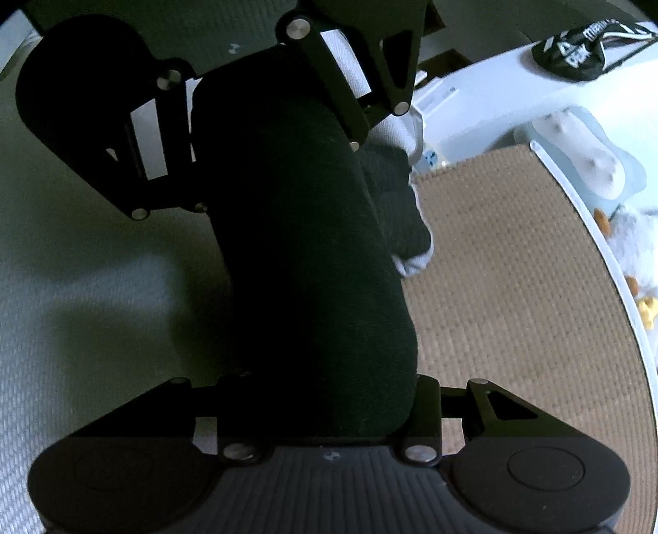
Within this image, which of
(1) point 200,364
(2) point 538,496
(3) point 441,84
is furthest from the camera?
(3) point 441,84

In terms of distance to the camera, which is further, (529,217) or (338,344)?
(529,217)

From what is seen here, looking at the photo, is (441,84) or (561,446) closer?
(561,446)

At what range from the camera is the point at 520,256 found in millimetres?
421

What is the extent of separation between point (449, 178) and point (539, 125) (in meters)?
0.287

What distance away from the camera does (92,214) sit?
13.8cm

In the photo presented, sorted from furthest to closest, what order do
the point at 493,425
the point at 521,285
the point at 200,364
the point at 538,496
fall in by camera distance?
the point at 521,285 → the point at 200,364 → the point at 493,425 → the point at 538,496

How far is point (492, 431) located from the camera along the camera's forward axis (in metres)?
0.062

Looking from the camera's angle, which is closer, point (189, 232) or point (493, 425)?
point (493, 425)

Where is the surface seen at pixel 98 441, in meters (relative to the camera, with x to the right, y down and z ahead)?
(-0.052, 0.033, 0.050)

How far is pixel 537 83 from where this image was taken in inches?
19.13

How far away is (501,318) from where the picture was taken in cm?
41.0

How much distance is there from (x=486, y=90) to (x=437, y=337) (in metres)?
0.608

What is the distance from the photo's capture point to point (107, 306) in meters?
0.133

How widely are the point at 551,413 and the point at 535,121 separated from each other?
0.599 meters

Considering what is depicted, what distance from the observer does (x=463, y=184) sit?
50.0 centimetres

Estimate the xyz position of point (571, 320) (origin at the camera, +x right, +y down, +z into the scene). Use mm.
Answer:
(364, 37, 354)

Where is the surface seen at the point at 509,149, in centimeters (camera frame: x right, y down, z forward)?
(35.2, -28.3, 47.4)

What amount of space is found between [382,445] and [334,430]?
13mm

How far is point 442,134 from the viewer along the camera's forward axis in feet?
1.934

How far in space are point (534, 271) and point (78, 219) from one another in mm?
537

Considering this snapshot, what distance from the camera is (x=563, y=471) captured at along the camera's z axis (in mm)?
42

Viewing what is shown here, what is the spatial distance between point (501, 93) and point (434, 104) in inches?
6.93
